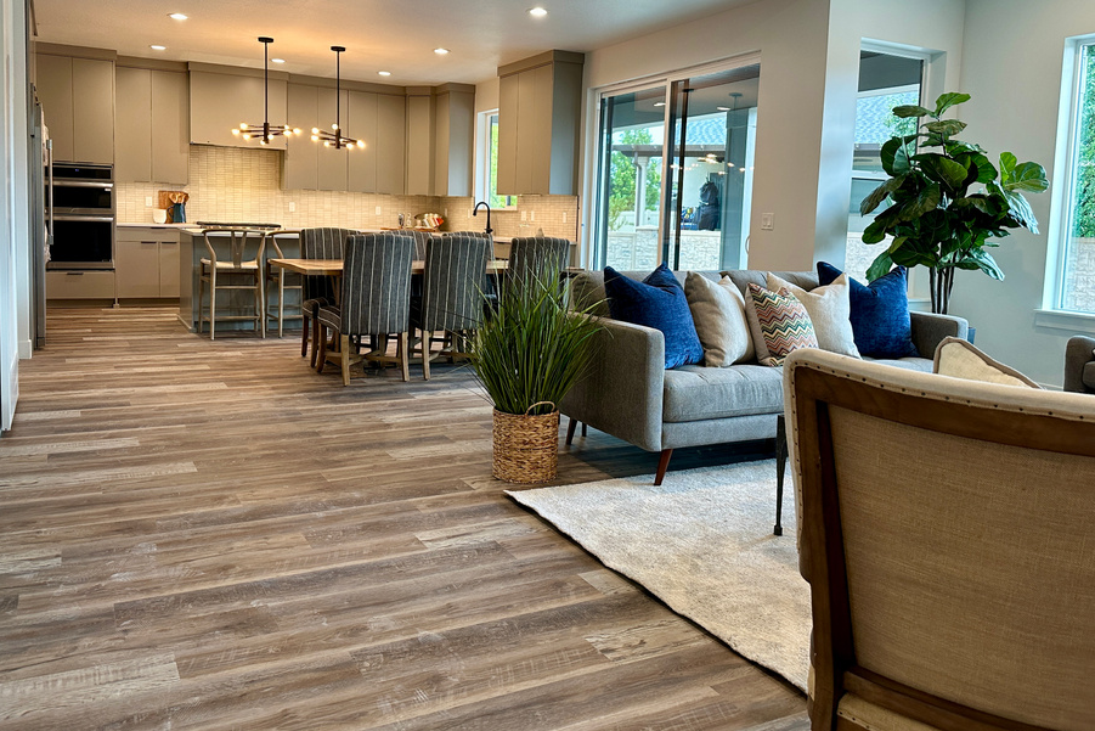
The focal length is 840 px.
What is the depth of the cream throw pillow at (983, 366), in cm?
143.2
